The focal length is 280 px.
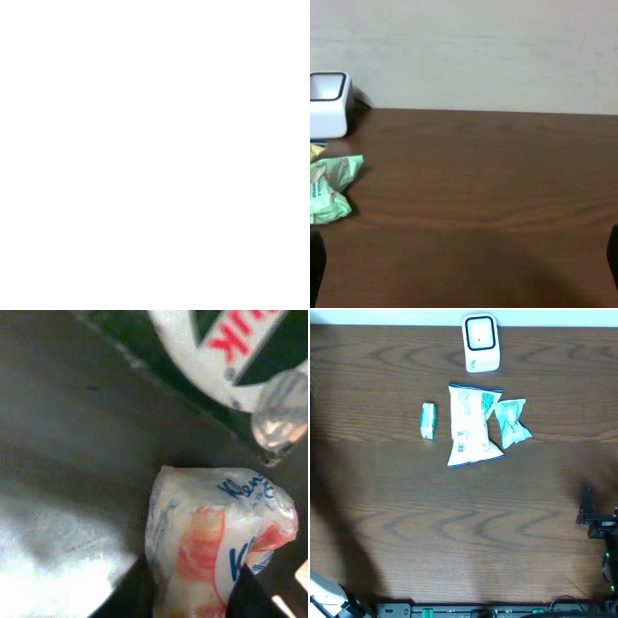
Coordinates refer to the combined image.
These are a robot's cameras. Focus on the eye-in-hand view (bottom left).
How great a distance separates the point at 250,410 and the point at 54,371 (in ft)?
0.146

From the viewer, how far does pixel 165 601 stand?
69 millimetres

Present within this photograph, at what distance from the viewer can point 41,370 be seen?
64mm

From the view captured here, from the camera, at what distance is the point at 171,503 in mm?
68

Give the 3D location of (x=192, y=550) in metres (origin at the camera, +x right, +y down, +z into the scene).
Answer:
(0.009, 0.020, 0.063)

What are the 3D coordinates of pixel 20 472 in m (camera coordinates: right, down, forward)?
(-0.034, 0.002, 0.074)

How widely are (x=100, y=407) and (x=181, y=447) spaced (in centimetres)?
2.6

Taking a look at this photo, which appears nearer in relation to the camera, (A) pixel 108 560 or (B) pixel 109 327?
(B) pixel 109 327

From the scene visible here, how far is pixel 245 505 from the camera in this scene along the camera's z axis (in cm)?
6.4

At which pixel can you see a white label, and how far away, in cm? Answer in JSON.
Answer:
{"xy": [246, 329], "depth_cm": 5.1}

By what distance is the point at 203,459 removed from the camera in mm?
85

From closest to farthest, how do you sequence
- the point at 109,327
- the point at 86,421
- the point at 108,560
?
the point at 109,327 → the point at 86,421 → the point at 108,560

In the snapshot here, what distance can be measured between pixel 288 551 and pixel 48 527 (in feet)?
0.287

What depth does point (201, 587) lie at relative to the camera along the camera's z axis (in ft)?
0.208

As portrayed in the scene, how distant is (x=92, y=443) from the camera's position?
75mm

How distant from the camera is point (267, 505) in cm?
6.9

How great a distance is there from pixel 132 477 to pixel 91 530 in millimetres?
21

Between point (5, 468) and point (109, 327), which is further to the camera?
point (5, 468)
